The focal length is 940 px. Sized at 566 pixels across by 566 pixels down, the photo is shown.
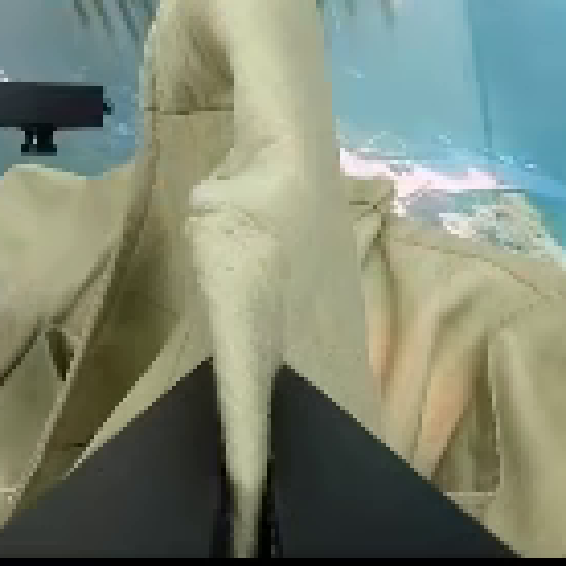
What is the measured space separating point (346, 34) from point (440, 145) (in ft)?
0.540

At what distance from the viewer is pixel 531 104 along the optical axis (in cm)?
56.7

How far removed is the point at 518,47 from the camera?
61.2cm

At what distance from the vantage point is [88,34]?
0.785m

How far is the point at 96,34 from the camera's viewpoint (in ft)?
2.564

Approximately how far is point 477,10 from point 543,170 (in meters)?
0.183

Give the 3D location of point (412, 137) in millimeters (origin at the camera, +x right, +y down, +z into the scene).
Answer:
(78, -88, 572)

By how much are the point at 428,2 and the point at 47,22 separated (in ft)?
1.115

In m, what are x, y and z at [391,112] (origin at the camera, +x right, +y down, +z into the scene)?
(0.069, -0.108, 0.597)

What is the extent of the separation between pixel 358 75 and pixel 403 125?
0.078m

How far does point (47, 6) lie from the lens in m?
0.834

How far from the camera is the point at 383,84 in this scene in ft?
2.042

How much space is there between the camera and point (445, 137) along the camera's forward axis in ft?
1.851

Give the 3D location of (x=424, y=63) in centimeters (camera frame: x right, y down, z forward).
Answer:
(9.4, -14.6, 62.6)

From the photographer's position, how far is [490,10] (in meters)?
0.651

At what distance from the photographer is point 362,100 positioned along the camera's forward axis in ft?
2.039
